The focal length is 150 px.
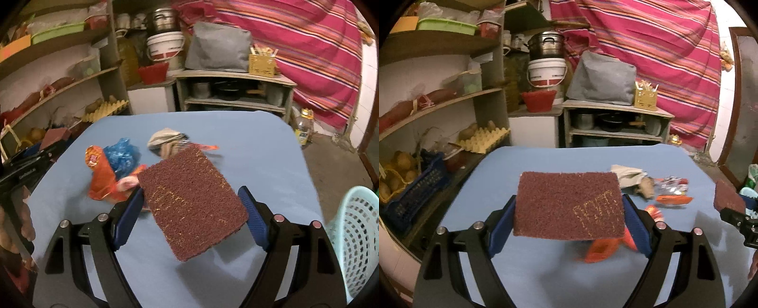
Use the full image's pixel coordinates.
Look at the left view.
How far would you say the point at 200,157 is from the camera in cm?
12.8

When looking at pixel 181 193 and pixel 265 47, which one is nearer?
pixel 181 193

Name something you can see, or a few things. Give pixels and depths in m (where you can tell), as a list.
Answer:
- crumpled beige bag (163, 140): 0.316 m
- pale turquoise basket (355, 237)
- table (261, 154): 0.283 m
- orange wrapper (102, 180): 0.238 m
- plastic jar (304, 129): 0.898 m
- blue plastic bag (123, 154): 0.287 m

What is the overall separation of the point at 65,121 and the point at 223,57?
1.033m

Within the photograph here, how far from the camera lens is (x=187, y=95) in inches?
40.12

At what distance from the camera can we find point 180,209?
0.099 metres

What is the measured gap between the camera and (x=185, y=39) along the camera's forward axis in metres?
0.938

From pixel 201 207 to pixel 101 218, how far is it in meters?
0.067

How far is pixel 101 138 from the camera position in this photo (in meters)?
0.423

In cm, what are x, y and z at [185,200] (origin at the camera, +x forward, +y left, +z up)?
(10.3, 0.3, -3.6)

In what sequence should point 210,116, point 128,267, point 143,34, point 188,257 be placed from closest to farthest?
point 188,257 < point 128,267 < point 210,116 < point 143,34

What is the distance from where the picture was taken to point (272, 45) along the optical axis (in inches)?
30.83

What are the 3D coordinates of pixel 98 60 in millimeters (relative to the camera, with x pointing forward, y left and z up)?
(673, 588, 579)

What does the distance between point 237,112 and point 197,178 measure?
0.377m

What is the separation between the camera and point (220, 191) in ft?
0.344

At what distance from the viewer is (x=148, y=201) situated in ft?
0.347

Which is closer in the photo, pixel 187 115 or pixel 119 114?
pixel 187 115

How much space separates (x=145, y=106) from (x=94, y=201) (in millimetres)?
843
